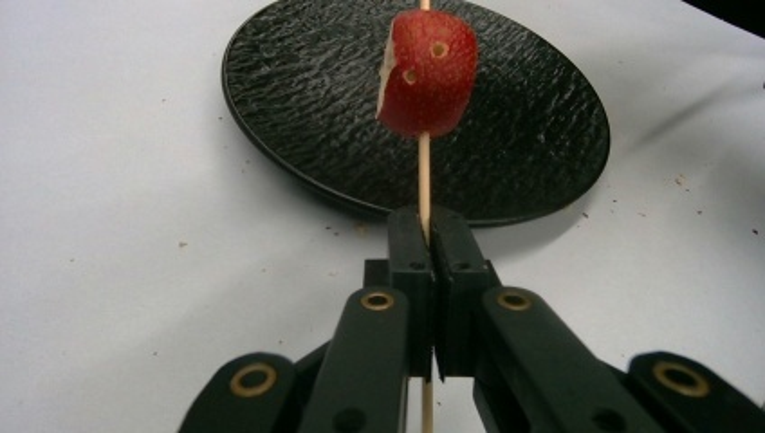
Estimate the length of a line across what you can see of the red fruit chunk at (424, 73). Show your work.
True size ≈ 1.9 cm
Opposite edges: (393, 68), (473, 81)
Size in pixels = sqrt((473 - 393)^2 + (81 - 68)^2) = 81 px
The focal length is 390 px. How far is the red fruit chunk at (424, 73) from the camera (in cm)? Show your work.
Depth = focal length * true size / size in pixels = 390 * 1.9 / 81 = 9.1 cm
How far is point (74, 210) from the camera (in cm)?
15.5
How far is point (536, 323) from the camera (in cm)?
6.1
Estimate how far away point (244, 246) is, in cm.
15.7
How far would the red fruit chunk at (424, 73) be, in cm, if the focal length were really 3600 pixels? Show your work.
Depth = focal length * true size / size in pixels = 3600 * 1.9 / 81 = 84.4 cm
